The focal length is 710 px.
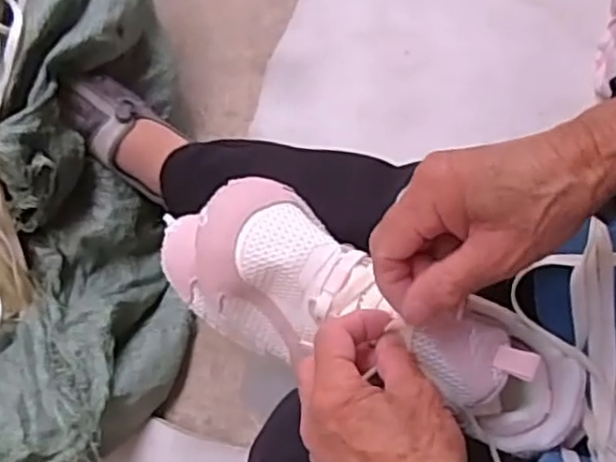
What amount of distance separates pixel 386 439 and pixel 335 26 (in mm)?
750

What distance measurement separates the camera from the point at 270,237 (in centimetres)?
40.5

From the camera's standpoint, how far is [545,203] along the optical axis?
0.310 meters

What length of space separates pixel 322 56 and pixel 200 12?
17.8 centimetres

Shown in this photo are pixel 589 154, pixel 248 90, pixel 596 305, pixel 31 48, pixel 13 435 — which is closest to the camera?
pixel 589 154

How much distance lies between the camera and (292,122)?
2.941ft

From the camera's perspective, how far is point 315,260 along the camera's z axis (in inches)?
15.76

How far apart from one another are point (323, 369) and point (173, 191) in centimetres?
43.1

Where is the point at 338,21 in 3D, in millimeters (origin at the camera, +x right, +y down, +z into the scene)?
(43, -272, 970)

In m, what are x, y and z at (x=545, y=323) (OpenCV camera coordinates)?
(0.144, 0.057, 0.418)

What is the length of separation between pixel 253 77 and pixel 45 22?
0.289 m

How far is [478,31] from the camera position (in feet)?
3.170

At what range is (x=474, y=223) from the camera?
12.61 inches

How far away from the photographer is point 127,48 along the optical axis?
2.574 feet

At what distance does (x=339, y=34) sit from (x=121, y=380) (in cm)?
52.9

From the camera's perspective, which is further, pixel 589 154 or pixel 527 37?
pixel 527 37

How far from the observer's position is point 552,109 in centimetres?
90.3

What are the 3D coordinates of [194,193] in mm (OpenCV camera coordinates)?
(-109, -34, 701)

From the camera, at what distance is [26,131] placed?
2.230 feet

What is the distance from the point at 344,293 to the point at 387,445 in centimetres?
11.0

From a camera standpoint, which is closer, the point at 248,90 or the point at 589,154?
the point at 589,154

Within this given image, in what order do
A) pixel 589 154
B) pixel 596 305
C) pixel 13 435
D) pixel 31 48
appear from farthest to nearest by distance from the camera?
pixel 31 48 > pixel 13 435 > pixel 596 305 > pixel 589 154

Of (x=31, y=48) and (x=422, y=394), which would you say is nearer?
(x=422, y=394)
